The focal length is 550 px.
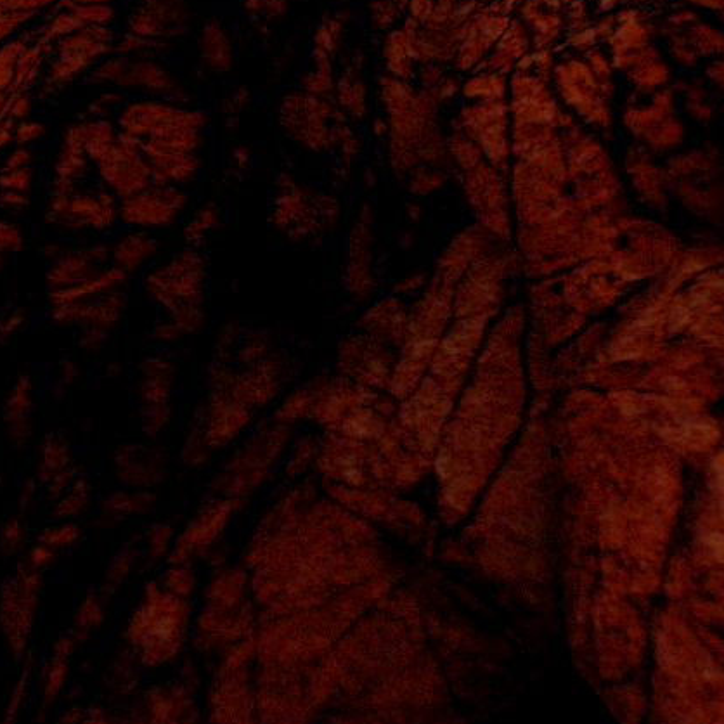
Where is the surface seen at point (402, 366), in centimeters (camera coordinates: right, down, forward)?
(43, 5, 559)

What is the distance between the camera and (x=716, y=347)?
4029 mm

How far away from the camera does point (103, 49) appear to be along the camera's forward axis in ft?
20.5

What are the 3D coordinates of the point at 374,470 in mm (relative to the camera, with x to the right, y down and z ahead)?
(139, 992, 5080)

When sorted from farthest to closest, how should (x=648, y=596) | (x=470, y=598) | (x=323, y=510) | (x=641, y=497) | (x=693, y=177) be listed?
1. (x=693, y=177)
2. (x=323, y=510)
3. (x=470, y=598)
4. (x=641, y=497)
5. (x=648, y=596)

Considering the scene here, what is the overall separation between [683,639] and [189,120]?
6.48 metres

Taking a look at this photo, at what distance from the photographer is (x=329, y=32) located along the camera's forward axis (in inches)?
273

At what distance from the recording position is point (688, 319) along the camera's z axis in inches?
171

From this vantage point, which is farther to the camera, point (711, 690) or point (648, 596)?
point (648, 596)

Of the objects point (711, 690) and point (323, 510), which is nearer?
point (711, 690)

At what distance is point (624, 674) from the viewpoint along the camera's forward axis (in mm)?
3693

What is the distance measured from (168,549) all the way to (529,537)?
3.01 m

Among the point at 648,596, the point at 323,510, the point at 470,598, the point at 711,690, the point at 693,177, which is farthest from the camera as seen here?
the point at 693,177

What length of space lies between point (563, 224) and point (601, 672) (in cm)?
428

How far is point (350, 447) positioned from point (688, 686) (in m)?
3.10

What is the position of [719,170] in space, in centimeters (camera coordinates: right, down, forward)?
(357, -190, 525)

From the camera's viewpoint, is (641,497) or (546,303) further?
(546,303)

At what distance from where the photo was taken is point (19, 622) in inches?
181

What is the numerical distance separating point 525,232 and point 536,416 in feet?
7.23

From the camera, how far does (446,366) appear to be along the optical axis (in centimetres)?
555

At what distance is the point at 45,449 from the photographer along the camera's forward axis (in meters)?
4.93

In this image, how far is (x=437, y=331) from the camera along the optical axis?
5.76m

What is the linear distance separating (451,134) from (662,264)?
10.6 feet
